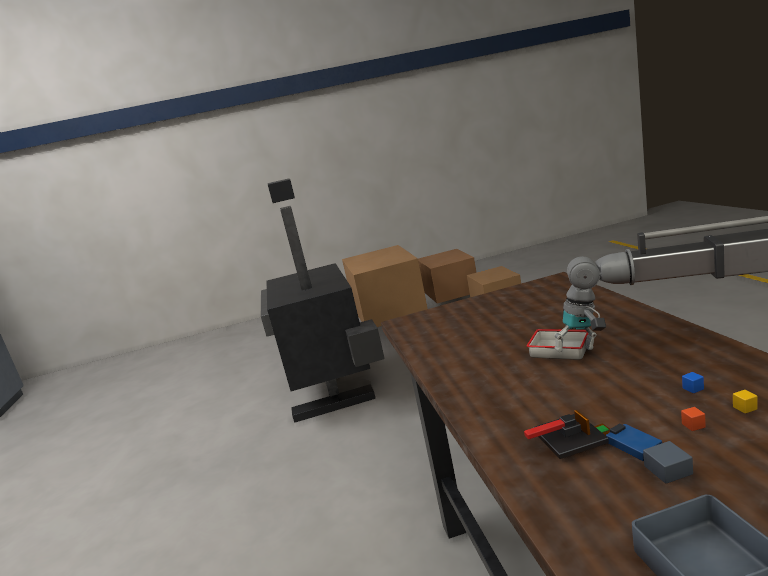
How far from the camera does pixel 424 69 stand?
191.68 inches

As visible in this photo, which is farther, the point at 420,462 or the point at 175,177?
the point at 175,177

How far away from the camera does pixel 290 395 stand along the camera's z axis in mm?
3373

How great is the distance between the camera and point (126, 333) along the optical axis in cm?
486.8

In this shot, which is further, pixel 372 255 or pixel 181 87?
pixel 181 87

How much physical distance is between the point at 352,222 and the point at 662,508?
4.42m

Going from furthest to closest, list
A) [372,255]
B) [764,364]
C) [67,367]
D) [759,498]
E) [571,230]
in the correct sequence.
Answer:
1. [571,230]
2. [67,367]
3. [372,255]
4. [764,364]
5. [759,498]

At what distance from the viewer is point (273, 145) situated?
4.75m

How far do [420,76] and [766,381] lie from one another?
4389 mm

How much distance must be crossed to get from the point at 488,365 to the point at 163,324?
4238mm

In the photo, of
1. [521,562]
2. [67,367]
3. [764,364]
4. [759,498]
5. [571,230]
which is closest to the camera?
[759,498]

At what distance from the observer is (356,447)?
8.744ft

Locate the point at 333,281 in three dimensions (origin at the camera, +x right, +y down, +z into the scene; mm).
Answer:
(-284, -36, 2988)

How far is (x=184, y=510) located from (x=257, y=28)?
3810mm

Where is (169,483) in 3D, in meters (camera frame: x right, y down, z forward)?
(-1.090, 0.993, 2.704)

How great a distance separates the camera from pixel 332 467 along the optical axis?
8.352 ft

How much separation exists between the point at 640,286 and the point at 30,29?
5.06 meters

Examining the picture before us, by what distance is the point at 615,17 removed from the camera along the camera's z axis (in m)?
5.07

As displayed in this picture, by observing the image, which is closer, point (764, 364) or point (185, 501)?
point (764, 364)

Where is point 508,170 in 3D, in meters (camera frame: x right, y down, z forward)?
(1.235, -1.166, 5.278)

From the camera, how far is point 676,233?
46.15 inches

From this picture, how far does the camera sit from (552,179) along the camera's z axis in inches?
212.70

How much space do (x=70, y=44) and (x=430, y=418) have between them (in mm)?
4305
